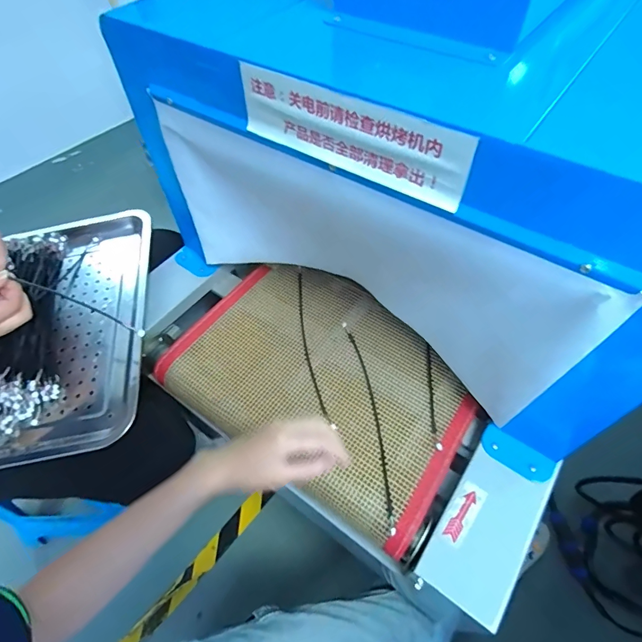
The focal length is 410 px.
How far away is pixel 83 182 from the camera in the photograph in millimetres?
1762

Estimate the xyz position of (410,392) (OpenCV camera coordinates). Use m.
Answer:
(0.115, 0.093, 0.533)

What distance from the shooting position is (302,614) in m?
0.509

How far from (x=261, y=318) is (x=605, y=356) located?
0.416 metres

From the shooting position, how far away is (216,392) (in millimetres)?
549

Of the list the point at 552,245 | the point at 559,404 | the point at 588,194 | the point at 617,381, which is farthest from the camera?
the point at 559,404

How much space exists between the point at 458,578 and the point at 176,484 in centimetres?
28.9

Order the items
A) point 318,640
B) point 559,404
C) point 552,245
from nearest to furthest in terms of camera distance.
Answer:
point 552,245 < point 559,404 < point 318,640

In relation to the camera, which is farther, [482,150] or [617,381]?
[617,381]

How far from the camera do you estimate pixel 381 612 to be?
1.746ft

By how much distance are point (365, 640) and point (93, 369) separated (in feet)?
1.595

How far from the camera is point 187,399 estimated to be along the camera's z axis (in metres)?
0.549

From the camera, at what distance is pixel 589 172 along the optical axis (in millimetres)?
252

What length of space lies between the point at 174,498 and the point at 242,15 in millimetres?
555

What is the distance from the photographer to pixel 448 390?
0.532m

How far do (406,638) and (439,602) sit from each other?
6.2cm

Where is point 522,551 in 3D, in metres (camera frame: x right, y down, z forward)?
(0.202, 0.231, 0.412)

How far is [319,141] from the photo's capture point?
356mm

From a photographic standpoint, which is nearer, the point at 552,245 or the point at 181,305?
the point at 552,245

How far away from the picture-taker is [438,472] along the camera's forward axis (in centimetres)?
46.4

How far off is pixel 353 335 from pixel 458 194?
303mm

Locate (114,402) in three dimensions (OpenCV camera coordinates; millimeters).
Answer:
(-264, 104, 525)

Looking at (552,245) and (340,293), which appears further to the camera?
(340,293)
